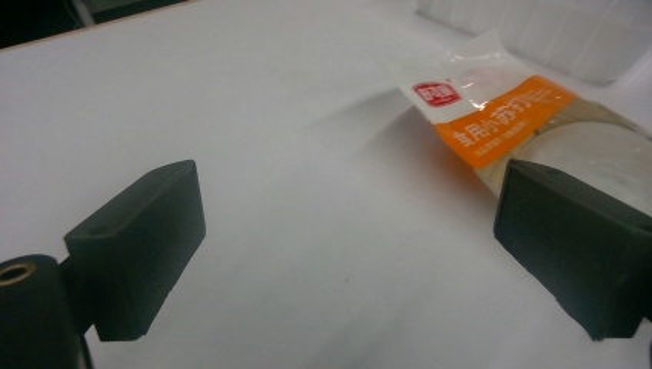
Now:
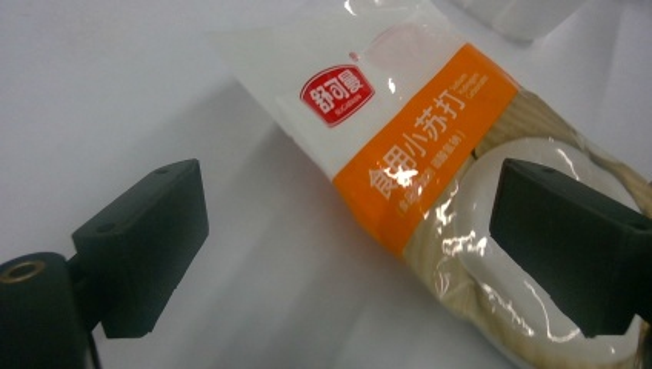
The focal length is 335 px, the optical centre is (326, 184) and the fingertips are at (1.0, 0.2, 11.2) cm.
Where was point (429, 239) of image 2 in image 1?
[497, 172]
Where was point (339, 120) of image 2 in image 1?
[436, 105]
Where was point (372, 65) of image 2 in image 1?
[461, 85]
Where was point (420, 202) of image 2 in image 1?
[491, 153]
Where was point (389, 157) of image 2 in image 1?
[469, 128]
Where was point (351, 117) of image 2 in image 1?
[444, 106]
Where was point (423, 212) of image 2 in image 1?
[493, 159]
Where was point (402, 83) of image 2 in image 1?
[482, 94]
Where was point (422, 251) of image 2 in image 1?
[491, 177]
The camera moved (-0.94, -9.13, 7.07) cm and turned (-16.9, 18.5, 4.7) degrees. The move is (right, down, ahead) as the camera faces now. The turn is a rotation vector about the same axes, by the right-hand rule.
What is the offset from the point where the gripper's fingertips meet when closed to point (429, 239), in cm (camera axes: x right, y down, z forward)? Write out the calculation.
Match in image 1: (497, 172)
Lens distortion: small
Corrected for the turn = (497, 172) rotated by (16.9, -18.5, -4.7) degrees = (376, 66)
Disparity in y = 66 - 239 = -173 px
Pixels from centre = 66 - 184 = -118 px
Depth = (focal length * move down - pixels from centre * move ahead) / disparity = (335 * (-9.13) - (-118) * 7.07) / (-173) = (-3058.55 - (-834.26)) / (-173) = -2224.29 / (-173) = 12.9 cm
Right of the camera = (x - centre x) * depth / focal length = (429 - 326) * 12.9 / 335 = 4.0 cm
Down from the camera = (y - centre y) * depth / focal length = (239 - 184) * 12.9 / 335 = 2.1 cm
From the fingertips = (right, down, depth) - fingertips = (4.0, 2.1, 12.9) - (1.0, 0.2, 11.2) = (3.0, 1.9, 1.7) cm
Between the fingers? no
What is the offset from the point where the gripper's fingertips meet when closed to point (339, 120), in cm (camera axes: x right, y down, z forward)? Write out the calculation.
Match in image 1: (436, 105)
Lens distortion: small
Corrected for the turn = (436, 105) rotated by (16.9, -18.5, -4.7) degrees = (318, -9)
Disparity in y = -9 - 120 = -129 px
Pixels from centre = -9 - 184 = -193 px
Depth = (focal length * move down - pixels from centre * move ahead) / disparity = (335 * (-9.13) - (-193) * 7.07) / (-129) = (-3058.55 - (-1364.51)) / (-129) = -1694.04 / (-129) = 13.1 cm
Right of the camera = (x - centre x) * depth / focal length = (339 - 326) * 13.1 / 335 = 0.5 cm
Down from the camera = (y - centre y) * depth / focal length = (120 - 184) * 13.1 / 335 = -2.5 cm
From the fingertips = (right, down, depth) - fingertips = (0.5, -2.5, 13.1) - (1.0, 0.2, 11.2) = (-0.5, -2.7, 1.9) cm
Between the fingers? no
